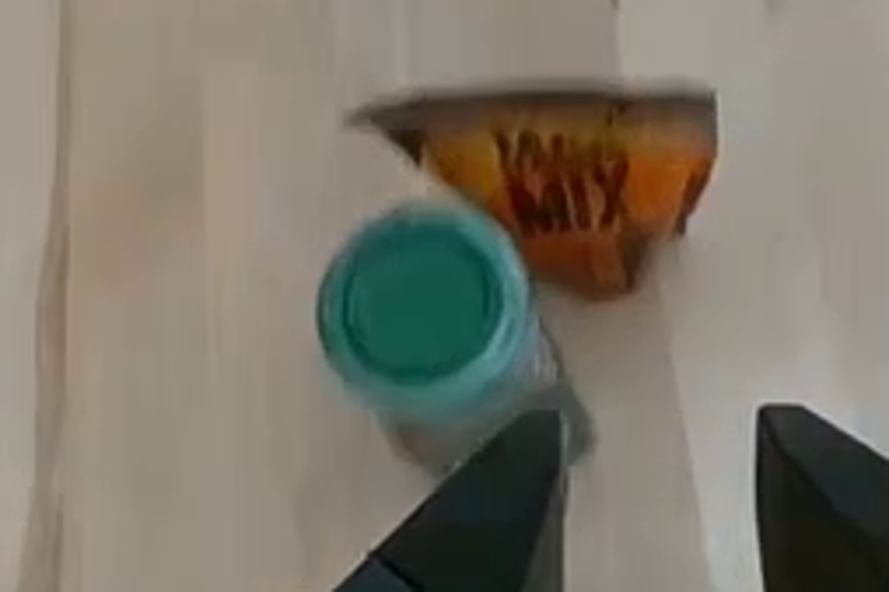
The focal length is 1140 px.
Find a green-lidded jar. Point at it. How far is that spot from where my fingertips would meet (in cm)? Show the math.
Where the fingertips would meet: at (653, 451), depth: about 10.9 cm
Green-lidded jar: at (435, 338), depth: about 22.8 cm
Forward = object depth - fingertip depth = 22.8 - 10.9 = 11.9 cm
Right of the fingertips: about -3.2 cm
Down from the fingertips: about -0.2 cm
Total distance = sqrt(forward^2 + right^2 + down^2) = sqrt(11.9^2 + (-3.2)^2 + (-0.2)^2) = 12.3 cm
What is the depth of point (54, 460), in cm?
34.4
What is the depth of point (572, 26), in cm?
37.1
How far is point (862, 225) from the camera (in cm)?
33.4
